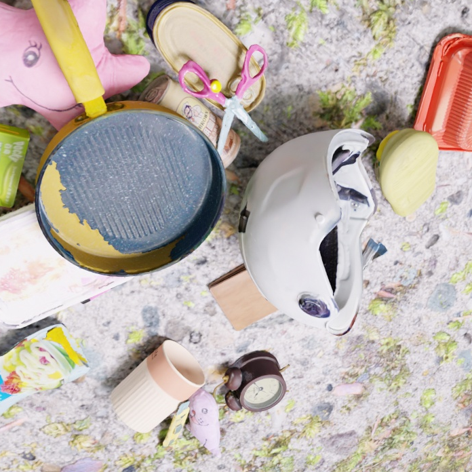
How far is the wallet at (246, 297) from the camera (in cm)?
89.6
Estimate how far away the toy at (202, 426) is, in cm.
94.1
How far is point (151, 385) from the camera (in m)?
0.844
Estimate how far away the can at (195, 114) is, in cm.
70.9
